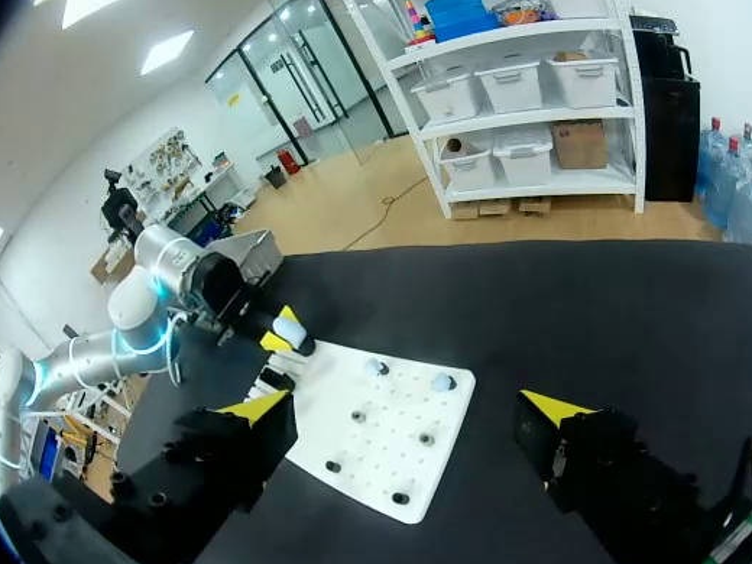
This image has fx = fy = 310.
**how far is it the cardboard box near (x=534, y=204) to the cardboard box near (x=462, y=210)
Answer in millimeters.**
It comes to 444 mm.

